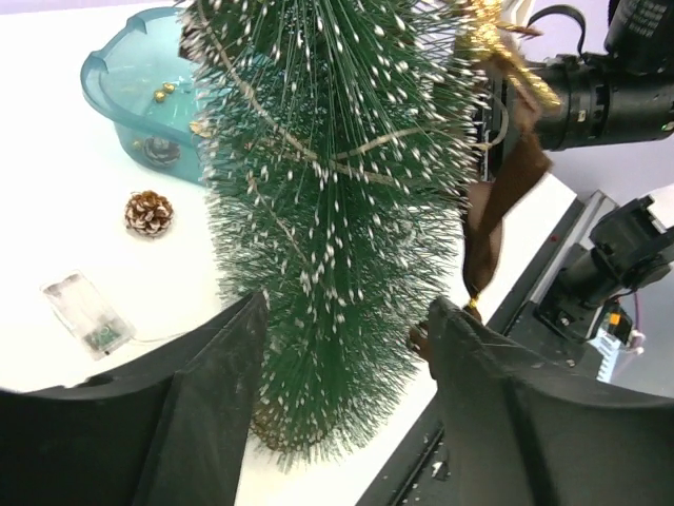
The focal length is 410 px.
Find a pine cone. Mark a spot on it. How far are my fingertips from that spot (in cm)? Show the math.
Where the fingertips would meet: at (345, 307), depth ~ 14.9 cm
Pine cone: at (149, 213), depth ~ 38.7 cm
Forward = object depth - fingertip depth = 38.7 - 14.9 = 23.8 cm
Right of the fingertips ~ -18.4 cm
Down from the fingertips ~ -5.7 cm
Distance = sqrt(forward**2 + right**2 + down**2) = sqrt(23.8**2 + (-18.4)**2 + (-5.7)**2) = 30.6 cm
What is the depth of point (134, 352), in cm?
34.0
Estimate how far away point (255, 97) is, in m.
0.129
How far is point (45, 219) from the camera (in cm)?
38.2
